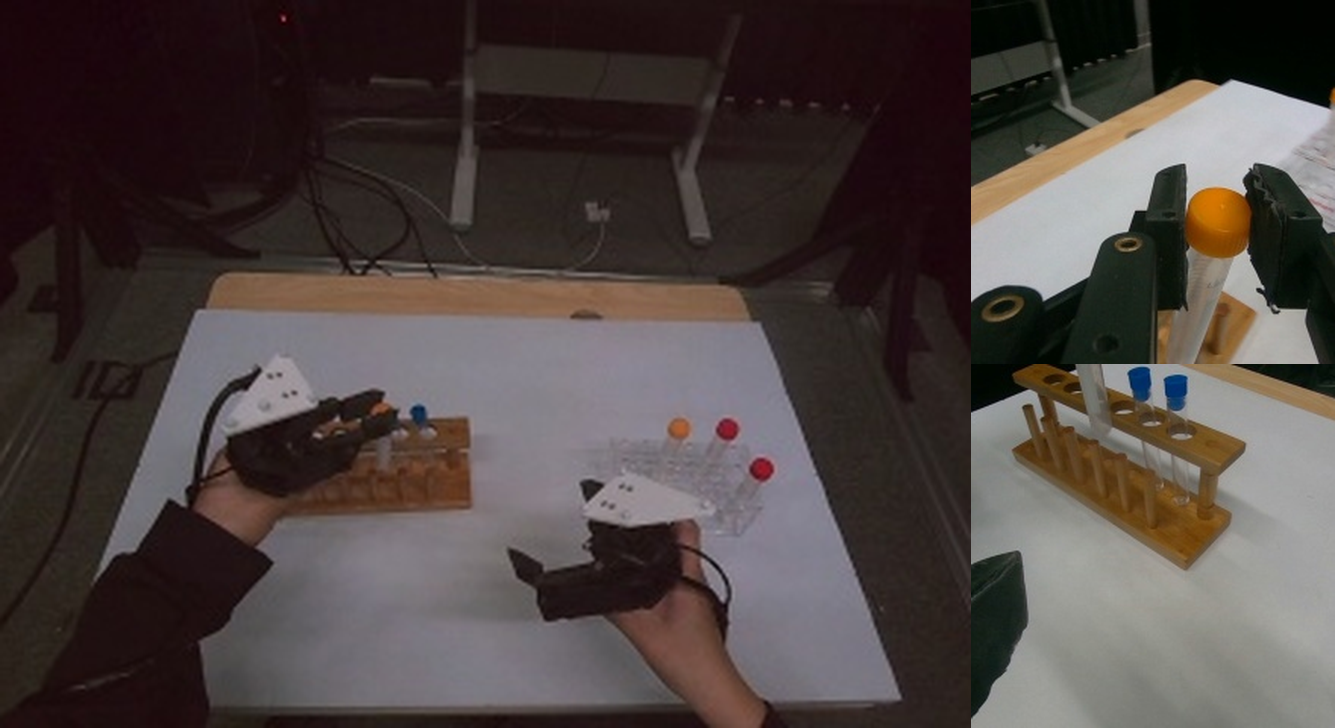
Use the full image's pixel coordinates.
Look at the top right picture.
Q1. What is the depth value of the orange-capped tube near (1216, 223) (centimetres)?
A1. 8.1 centimetres

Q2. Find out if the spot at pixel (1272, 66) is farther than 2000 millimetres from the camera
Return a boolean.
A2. false

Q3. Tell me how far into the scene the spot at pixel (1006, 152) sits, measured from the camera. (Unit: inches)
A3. 64.3 inches

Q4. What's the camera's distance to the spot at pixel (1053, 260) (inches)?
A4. 13.3 inches

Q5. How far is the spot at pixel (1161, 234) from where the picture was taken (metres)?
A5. 0.076 metres

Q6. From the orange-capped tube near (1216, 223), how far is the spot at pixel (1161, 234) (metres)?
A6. 0.015 metres

